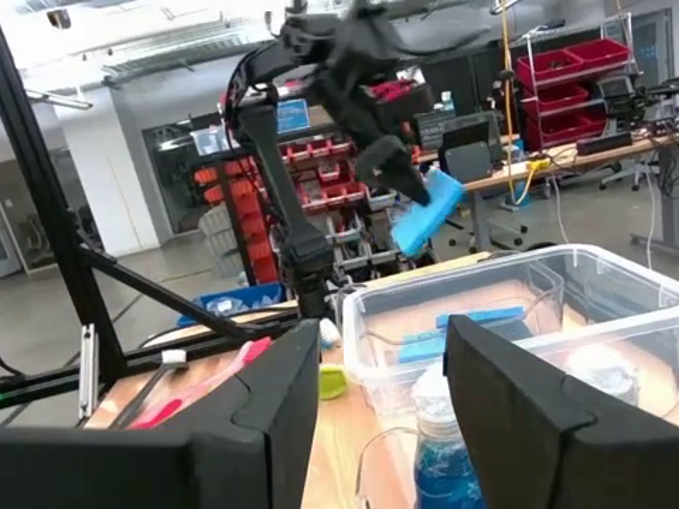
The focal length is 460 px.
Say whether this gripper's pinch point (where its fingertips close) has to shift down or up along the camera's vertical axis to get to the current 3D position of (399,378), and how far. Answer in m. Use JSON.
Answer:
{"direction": "down", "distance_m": 0.065}

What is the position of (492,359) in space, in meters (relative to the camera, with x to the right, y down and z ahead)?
(0.027, 0.019, 0.081)

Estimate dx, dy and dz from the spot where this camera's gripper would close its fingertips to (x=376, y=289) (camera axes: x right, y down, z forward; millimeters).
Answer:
(30, 18, 378)

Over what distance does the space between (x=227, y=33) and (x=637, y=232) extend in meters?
4.235

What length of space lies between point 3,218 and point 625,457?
20.132 feet

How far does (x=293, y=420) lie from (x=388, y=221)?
2.452 metres

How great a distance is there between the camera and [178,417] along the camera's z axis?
61 millimetres

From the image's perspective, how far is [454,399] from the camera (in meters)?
0.097

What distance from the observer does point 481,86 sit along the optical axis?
4458 millimetres

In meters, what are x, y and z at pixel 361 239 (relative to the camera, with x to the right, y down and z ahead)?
(0.119, -0.082, 2.519)

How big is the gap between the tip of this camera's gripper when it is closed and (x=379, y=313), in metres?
0.385

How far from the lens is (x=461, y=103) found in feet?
14.693

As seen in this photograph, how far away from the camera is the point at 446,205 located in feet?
1.846

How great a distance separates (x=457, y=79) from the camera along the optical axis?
443.4 cm

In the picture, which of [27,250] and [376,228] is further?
[27,250]

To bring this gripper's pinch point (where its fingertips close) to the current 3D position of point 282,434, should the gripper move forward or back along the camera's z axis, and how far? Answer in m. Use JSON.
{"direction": "back", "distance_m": 0.044}

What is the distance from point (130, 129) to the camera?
517.8 cm

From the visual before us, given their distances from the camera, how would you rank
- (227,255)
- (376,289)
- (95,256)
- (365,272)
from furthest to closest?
1. (227,255)
2. (365,272)
3. (95,256)
4. (376,289)

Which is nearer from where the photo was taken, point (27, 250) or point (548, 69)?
point (548, 69)

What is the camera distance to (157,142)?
206.39 inches

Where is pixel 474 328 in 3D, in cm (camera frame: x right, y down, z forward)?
(2.9, 1.6, 9.8)

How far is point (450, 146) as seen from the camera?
95.20 inches

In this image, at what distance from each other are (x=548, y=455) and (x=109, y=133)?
19.323ft

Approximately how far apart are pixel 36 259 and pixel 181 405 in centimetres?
543.4

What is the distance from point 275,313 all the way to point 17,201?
531.1 cm

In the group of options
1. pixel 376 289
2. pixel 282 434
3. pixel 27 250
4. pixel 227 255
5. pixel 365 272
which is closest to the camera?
pixel 282 434

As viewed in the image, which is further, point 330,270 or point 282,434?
point 330,270
